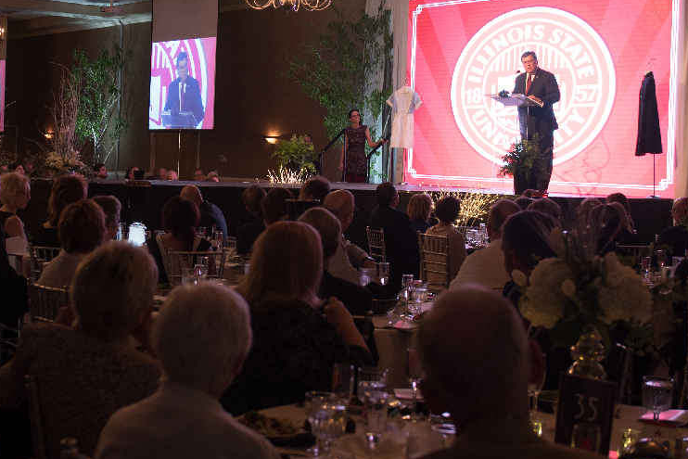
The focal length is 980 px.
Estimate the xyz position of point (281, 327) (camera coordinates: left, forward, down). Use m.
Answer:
(0.19, 3.04, 0.30)

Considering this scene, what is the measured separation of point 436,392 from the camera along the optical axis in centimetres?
166

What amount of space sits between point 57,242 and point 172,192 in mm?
5117

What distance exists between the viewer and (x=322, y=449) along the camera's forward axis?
244cm

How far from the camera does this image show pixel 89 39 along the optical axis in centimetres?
2093

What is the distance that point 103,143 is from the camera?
65.7 feet

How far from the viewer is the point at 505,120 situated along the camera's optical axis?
13281 mm

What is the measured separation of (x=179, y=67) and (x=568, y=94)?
7.79m

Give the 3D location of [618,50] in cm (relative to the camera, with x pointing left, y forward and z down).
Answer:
(-338, 1214, -221)

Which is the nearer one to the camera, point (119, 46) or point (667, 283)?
point (667, 283)

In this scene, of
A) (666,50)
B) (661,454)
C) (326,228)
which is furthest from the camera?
(666,50)

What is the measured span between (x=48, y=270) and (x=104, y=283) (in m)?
2.47

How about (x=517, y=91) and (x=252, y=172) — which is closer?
(x=517, y=91)

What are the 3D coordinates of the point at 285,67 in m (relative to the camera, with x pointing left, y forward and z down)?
(1.01, 16.85, -2.80)

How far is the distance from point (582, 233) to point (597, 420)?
488mm

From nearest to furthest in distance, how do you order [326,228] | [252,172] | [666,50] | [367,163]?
[326,228]
[666,50]
[367,163]
[252,172]

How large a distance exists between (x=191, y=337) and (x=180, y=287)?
0.48 ft

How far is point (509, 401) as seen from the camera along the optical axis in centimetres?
159

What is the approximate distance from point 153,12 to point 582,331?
55.0 feet

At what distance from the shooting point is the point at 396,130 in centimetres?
1422

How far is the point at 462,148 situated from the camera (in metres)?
14.0

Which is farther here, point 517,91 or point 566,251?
point 517,91

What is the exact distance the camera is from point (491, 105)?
1352cm
